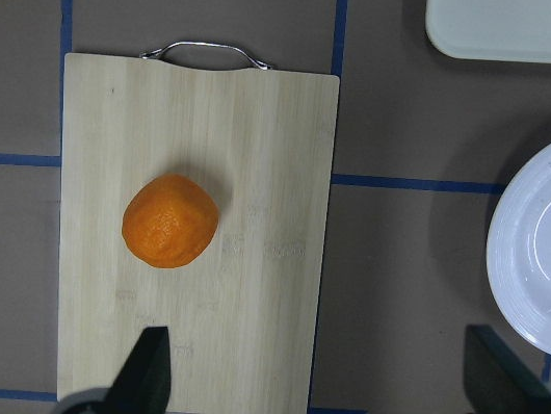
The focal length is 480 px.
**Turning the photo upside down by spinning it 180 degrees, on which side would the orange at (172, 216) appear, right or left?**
right

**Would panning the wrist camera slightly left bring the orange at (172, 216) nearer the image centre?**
yes

